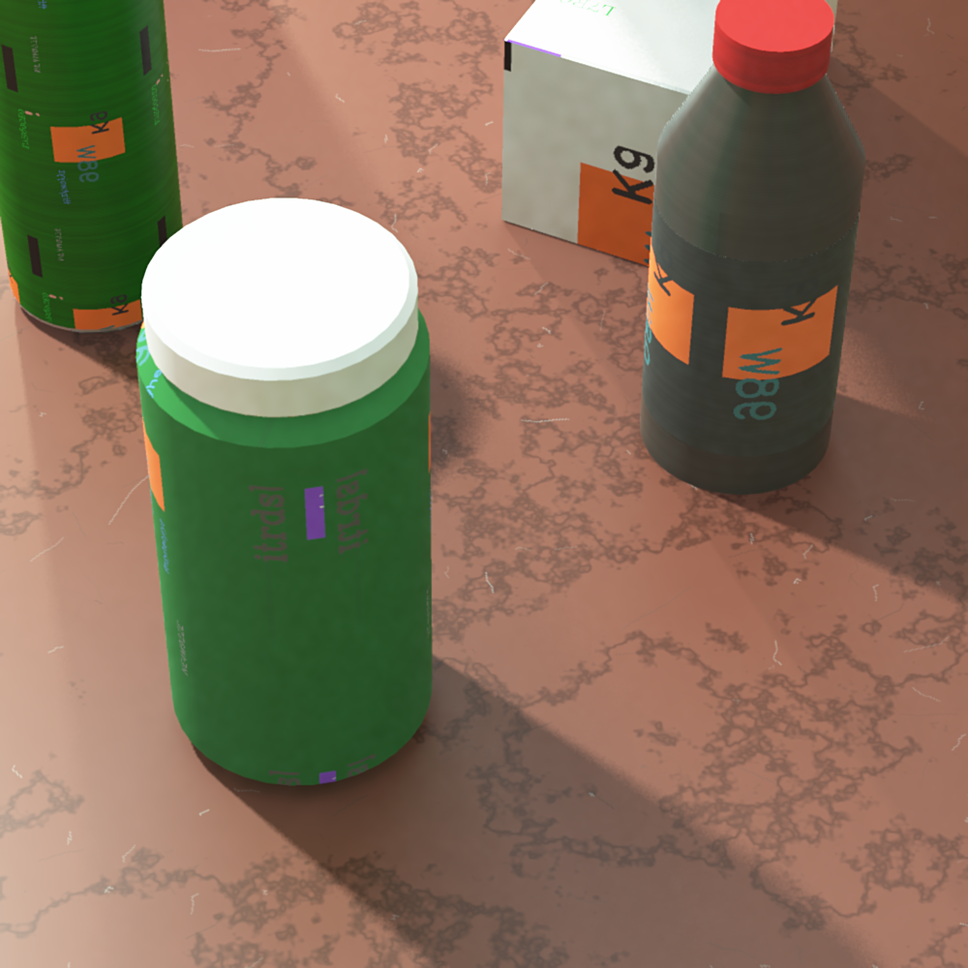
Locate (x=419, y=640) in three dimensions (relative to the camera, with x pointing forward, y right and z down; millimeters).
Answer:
(711, -16, 39)

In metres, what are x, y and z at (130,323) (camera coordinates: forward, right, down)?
(0.844, -0.105, -0.047)

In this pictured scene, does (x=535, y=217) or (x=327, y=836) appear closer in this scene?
(x=327, y=836)

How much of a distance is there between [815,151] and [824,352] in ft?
0.223

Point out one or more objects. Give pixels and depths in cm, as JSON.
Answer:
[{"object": "jar", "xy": [290, 487], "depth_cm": 64.4}]

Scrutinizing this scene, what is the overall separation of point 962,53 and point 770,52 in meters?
0.259

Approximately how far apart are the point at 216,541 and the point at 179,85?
12.23 inches

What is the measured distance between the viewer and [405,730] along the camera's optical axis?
725mm

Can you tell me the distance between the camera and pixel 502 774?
73.0 cm

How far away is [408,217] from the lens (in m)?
0.888

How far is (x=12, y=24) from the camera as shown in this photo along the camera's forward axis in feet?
2.519

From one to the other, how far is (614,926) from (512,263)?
0.250 m

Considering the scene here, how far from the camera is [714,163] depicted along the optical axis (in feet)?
2.401

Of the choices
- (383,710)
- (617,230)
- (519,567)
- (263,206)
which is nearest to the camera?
(263,206)

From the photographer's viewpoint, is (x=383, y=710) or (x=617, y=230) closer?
(x=383, y=710)

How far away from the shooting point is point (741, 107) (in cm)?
72.5

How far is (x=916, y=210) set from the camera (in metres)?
0.892

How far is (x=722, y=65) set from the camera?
72.2 centimetres
